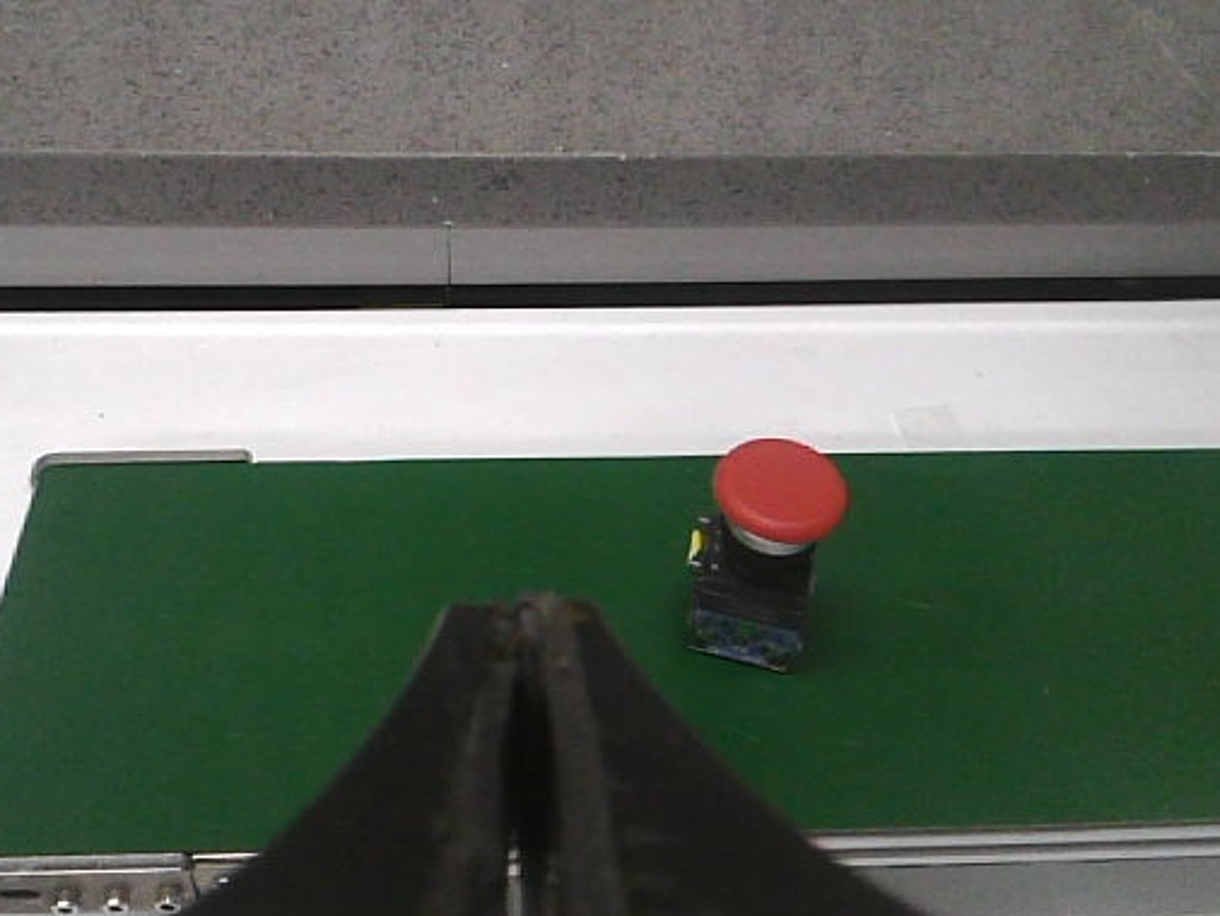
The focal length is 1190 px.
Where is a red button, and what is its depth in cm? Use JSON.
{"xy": [779, 488], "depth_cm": 35.9}
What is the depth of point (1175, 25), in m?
0.636
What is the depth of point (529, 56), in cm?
60.0
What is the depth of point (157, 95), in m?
0.565
